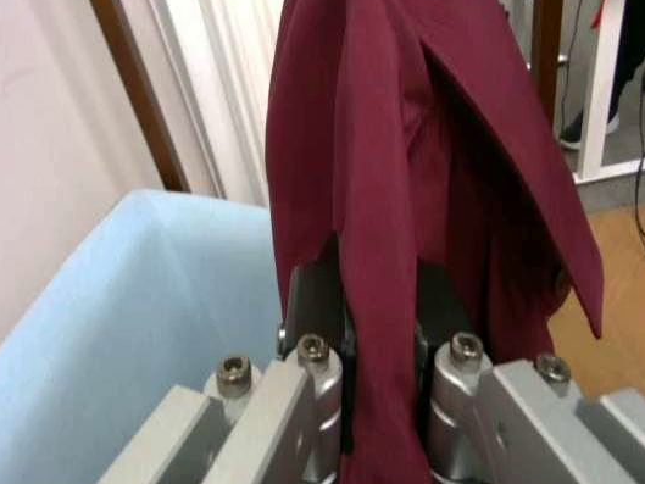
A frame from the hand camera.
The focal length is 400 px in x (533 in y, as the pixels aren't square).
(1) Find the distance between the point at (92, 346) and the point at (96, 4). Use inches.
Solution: 17.2 inches.
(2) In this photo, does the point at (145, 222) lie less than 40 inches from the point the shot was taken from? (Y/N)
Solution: Y.
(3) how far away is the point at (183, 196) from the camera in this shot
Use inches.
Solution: 28.0 inches.
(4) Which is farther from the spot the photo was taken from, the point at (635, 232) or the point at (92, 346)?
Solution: The point at (635, 232).
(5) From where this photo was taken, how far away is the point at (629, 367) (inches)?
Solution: 42.1 inches.
